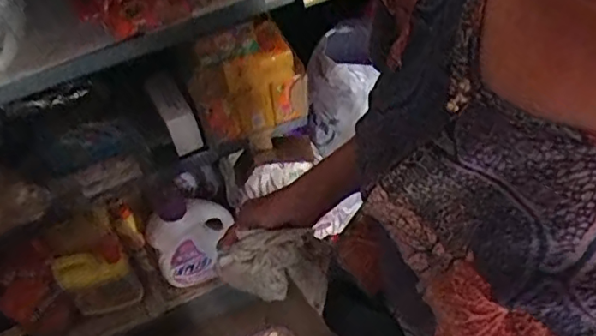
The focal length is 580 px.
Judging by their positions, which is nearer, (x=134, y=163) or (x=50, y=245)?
(x=134, y=163)

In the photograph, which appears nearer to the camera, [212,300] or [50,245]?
[50,245]

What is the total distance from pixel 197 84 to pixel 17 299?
631 millimetres

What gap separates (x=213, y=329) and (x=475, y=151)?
128.1 centimetres

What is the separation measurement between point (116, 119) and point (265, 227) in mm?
457

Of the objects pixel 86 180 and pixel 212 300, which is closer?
pixel 86 180

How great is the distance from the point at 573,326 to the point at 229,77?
33.07 inches

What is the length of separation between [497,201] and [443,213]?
0.049 m

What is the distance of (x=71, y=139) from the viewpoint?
1.024m

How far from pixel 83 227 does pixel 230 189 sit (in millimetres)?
343

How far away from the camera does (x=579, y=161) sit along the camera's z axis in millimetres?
225

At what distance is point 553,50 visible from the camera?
227mm

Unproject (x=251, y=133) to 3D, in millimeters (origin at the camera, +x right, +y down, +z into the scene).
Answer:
(-92, -68, 1136)

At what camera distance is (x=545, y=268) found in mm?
258

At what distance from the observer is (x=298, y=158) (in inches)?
48.34

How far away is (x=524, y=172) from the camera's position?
0.822ft

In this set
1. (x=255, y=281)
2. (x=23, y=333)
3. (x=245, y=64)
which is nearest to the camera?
(x=255, y=281)

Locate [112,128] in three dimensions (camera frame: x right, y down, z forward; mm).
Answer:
(-314, -67, 979)

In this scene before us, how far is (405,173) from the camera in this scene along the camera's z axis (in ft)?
1.053

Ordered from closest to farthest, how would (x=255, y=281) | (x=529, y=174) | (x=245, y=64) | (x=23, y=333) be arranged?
(x=529, y=174) → (x=255, y=281) → (x=245, y=64) → (x=23, y=333)

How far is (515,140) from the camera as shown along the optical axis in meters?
0.246

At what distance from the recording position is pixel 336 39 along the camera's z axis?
3.957 feet

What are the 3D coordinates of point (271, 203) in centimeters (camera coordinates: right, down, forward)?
(-2.9, 3.9, 63.9)
